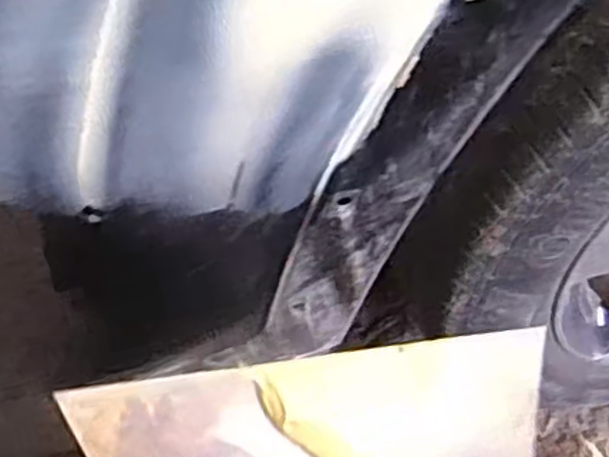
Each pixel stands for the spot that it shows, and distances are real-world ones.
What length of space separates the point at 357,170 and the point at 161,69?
12.4 cm

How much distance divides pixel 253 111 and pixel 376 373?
0.425 feet

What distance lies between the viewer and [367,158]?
394 millimetres

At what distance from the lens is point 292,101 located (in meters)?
0.33

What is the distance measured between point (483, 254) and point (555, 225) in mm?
57

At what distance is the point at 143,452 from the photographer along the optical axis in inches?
8.84

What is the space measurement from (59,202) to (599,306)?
1.884ft

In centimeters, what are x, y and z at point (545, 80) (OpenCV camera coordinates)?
(14.5, -8.9, 48.4)

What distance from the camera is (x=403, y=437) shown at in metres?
0.25

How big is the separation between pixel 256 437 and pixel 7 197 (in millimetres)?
159

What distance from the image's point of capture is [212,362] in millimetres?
558

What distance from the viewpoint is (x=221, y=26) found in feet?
0.96

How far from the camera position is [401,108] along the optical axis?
0.37 m

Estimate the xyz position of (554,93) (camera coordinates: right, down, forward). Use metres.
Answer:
(0.150, -0.081, 0.481)

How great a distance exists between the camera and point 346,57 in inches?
12.60

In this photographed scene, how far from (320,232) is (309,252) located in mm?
23

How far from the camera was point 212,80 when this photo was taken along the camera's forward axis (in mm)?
313

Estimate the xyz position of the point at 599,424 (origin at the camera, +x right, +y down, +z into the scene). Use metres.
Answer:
(0.363, 0.242, 0.942)
